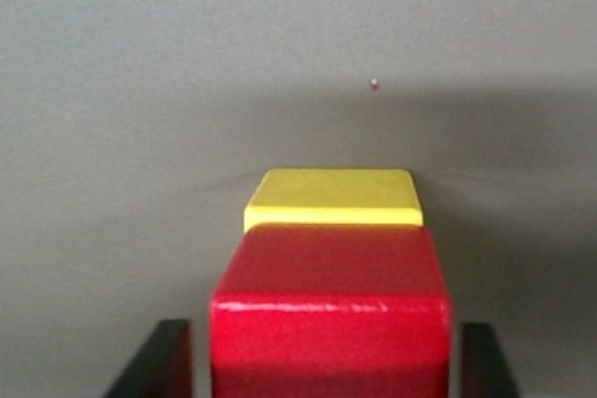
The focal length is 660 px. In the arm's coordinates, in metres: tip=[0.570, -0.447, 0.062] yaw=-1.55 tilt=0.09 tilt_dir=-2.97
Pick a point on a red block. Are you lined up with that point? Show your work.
Red block: pixel (329, 315)
Where the gripper would land: (325, 352)
Error right in the picture ≈ 0.003 m
Error up in the picture ≈ 0.024 m
Picture right, in the arm's axes = (cos(yaw), sin(yaw)) = (cos(-1.55), sin(-1.55)) = (0.021, -1.000)
Picture up, in the arm's axes = (-sin(yaw), cos(yaw)) = (1.000, 0.021)
Move = error right × picture right + error up × picture up = 0.003 × (0.021, -1.000) + 0.024 × (1.000, 0.021) = (0.024, -0.002) m
Target = tip + move = (0.570, -0.447) + (0.024, -0.002) = (0.594, -0.449) m
Length of the move = √(0.024² + (-0.002)²) = 0.024 m
Lined up (within 0.02 m)? 0.024 ≥ 0.02, so no
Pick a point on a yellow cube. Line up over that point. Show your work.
Yellow cube: pixel (290, 197)
Where the gripper would land: (325, 352)
Error right in the picture ≈ -0.010 m
Error up in the picture ≈ 0.031 m
Picture right, in the arm's axes = (cos(yaw), sin(yaw)) = (cos(-1.55), sin(-1.55)) = (0.021, -1.000)
Picture up, in the arm's axes = (-sin(yaw), cos(yaw)) = (1.000, 0.021)
Move = error right × picture right + error up × picture up = -0.010 × (0.021, -1.000) + 0.031 × (1.000, 0.021) = (0.031, 0.011) m
Target = tip + move = (0.570, -0.447) + (0.031, 0.011) = (0.601, -0.436) m
Length of the move = √(0.031² + 0.011²) = 0.033 m
Lined up before the move (within 0.02 m)? 0.033 ≥ 0.02, so no
